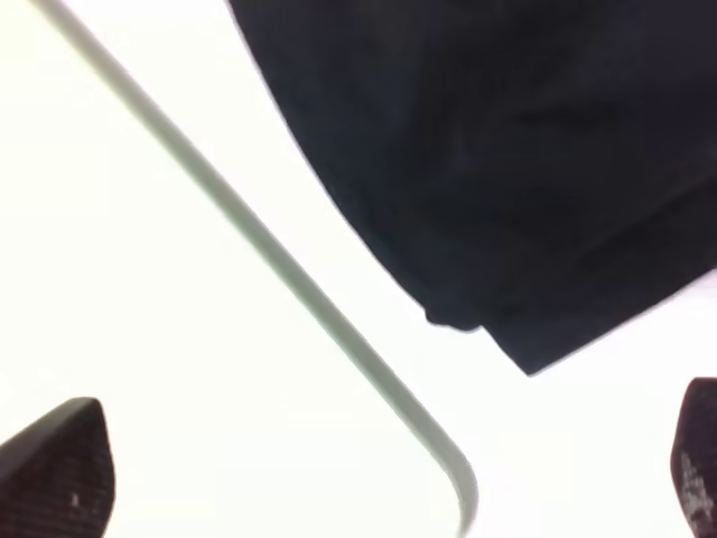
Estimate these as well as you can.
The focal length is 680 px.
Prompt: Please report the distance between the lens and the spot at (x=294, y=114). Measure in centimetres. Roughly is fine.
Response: 31 centimetres

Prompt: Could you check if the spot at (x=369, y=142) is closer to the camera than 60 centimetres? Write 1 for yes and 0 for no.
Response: 1

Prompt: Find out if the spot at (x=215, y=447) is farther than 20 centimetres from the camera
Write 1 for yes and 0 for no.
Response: 1

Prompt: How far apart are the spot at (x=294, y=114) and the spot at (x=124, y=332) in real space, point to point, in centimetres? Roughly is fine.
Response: 14 centimetres

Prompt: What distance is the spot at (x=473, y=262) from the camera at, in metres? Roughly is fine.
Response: 0.28 metres

